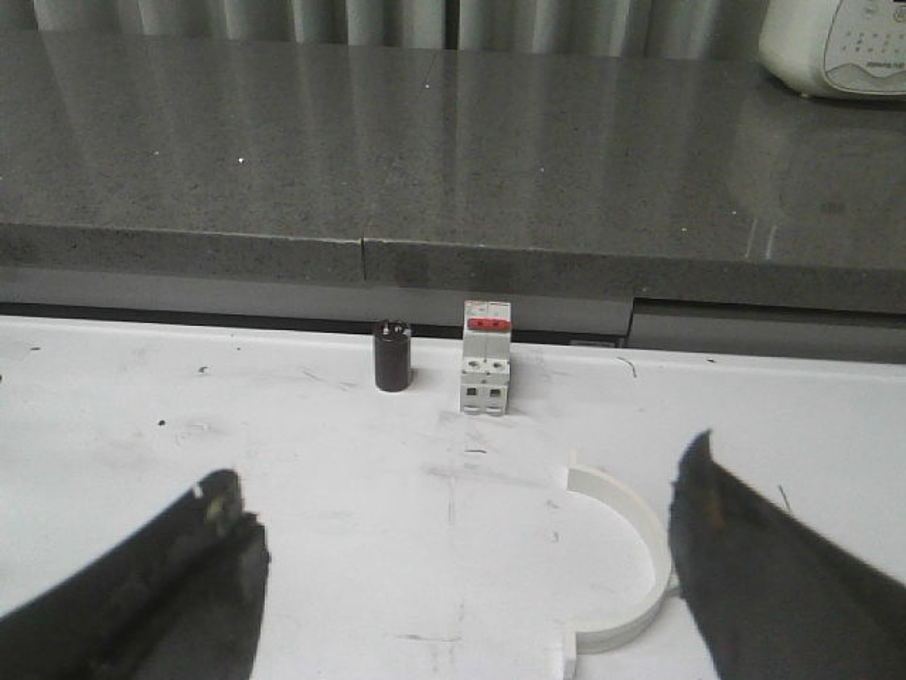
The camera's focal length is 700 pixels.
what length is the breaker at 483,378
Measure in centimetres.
8 centimetres.
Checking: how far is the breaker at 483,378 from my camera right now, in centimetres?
51 centimetres.
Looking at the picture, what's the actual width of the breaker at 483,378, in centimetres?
3 centimetres.
